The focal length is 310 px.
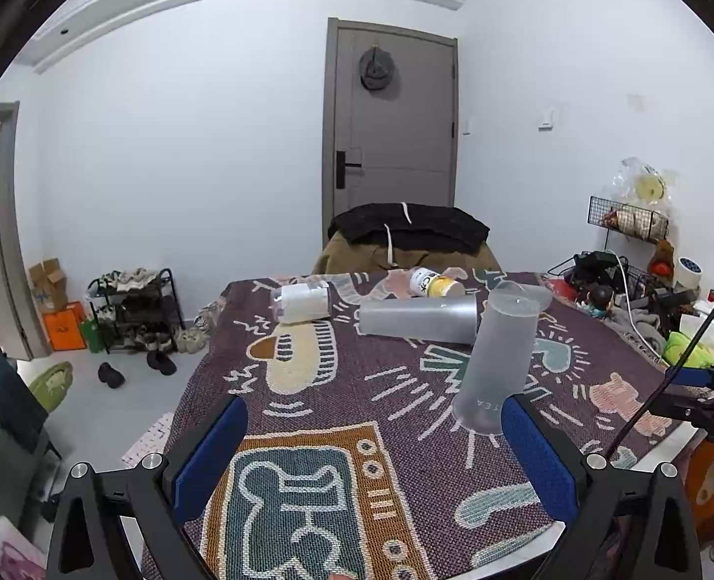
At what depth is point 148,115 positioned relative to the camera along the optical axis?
4.431 ft

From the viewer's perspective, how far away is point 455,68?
5.362 ft

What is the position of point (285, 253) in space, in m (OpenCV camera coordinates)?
(-0.460, -0.234, 1.917)

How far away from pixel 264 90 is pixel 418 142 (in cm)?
103.7

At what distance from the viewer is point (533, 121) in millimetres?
1114

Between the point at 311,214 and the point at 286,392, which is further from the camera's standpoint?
the point at 311,214

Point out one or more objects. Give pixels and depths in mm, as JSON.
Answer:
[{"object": "yellow-capped bottle", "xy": [431, 282], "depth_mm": 603}, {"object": "tall frosted plastic cup", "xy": [499, 353], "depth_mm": 273}, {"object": "black garment", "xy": [409, 232], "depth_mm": 927}, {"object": "white roll", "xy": [300, 301], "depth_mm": 528}]

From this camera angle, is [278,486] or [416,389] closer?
[278,486]

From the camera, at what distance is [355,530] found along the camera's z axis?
7.85 inches

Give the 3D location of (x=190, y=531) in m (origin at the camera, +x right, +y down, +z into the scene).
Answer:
(-0.151, 0.207, 0.173)

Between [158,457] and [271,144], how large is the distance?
1.886 metres

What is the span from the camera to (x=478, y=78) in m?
1.443

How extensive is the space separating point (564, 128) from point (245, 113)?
5.575 ft

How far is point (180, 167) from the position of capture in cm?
155.0

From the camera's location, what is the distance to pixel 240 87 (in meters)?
1.453

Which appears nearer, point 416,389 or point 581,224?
point 416,389

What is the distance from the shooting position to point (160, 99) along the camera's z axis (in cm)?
133.4

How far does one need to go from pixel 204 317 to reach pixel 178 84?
173.0cm
